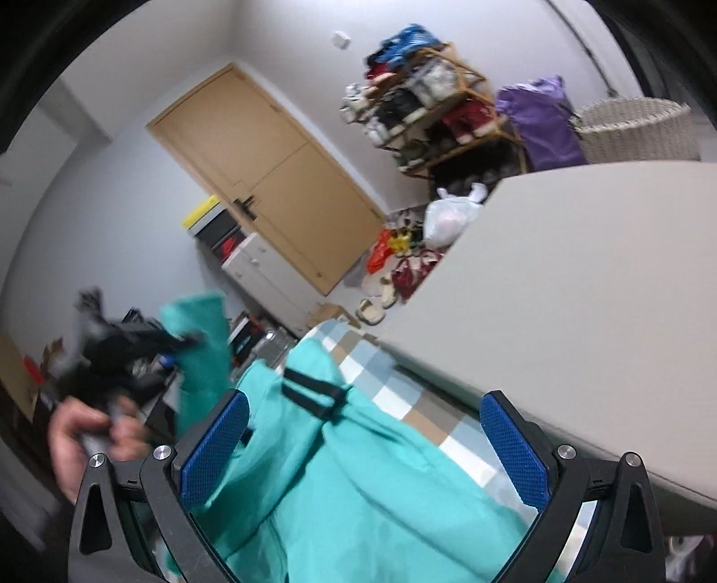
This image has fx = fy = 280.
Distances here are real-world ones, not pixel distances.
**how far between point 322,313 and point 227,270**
0.57 m

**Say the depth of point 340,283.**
2.09 m

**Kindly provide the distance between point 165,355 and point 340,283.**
1.92 m

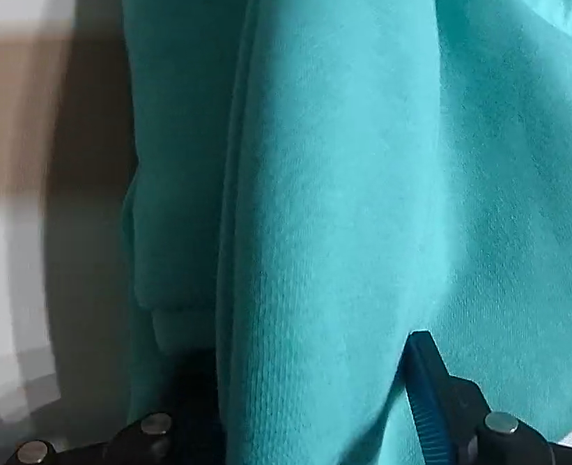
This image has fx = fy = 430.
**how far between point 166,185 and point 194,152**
0.01 m

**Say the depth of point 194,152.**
0.11 m

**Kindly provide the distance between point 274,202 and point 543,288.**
0.12 m

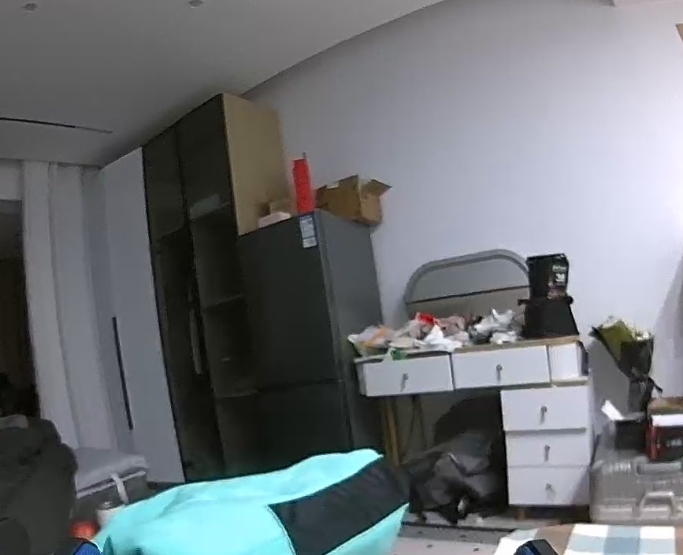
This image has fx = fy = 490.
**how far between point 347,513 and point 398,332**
1.67 m

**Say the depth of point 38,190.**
2.90 m

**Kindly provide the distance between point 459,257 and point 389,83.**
1.04 m

